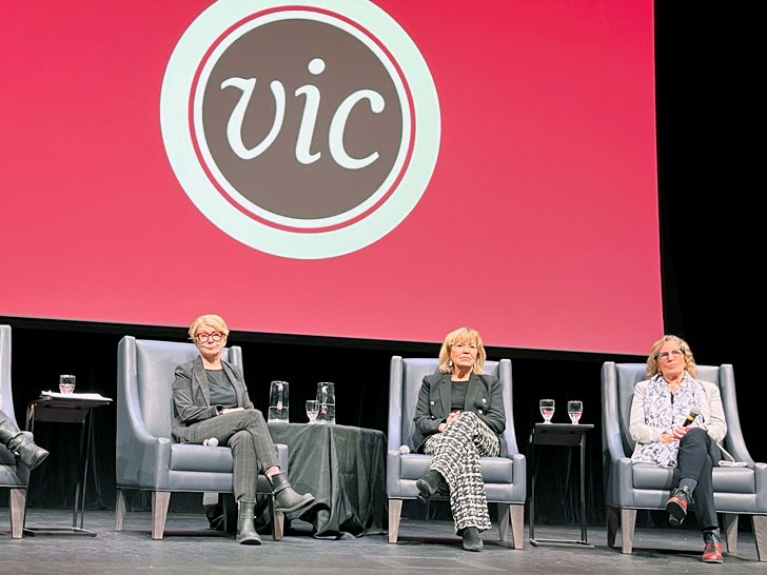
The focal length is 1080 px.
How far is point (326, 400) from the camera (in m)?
4.703
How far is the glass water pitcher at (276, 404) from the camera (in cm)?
466.8
